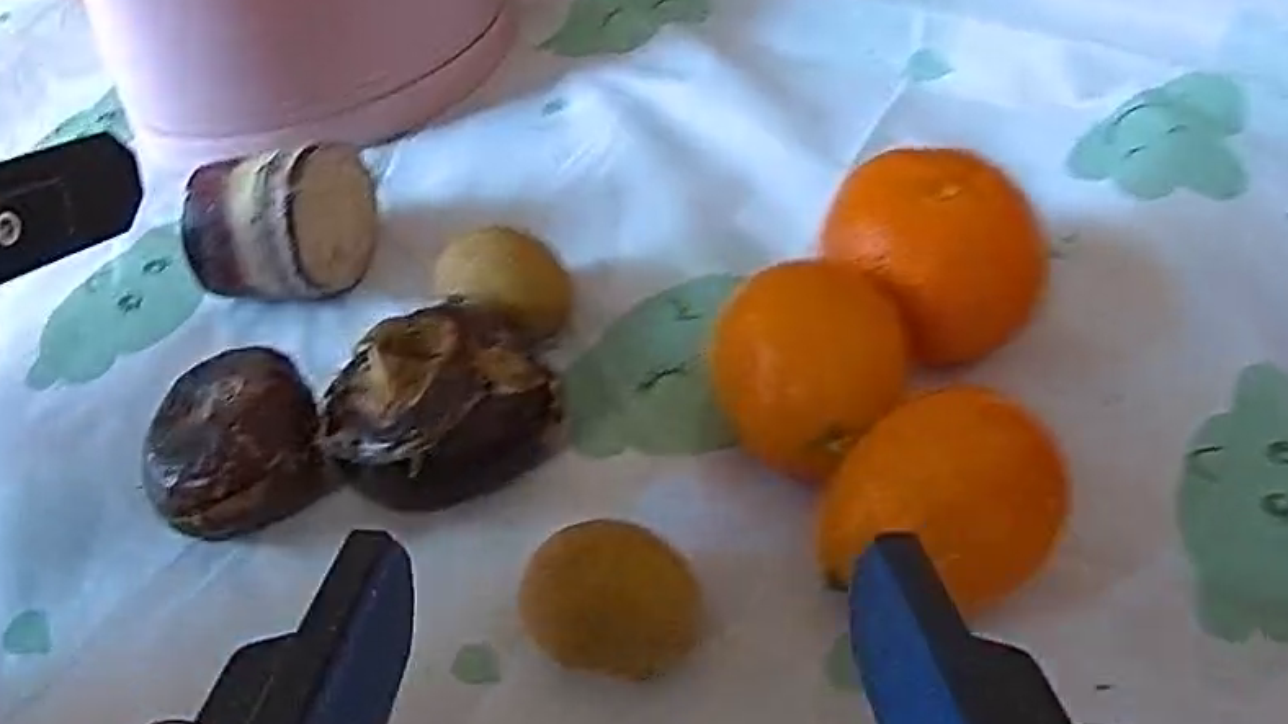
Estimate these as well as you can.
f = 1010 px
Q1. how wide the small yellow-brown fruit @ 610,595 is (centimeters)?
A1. approximately 3.0 centimeters

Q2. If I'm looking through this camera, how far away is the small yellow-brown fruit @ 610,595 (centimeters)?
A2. approximately 14.7 centimeters

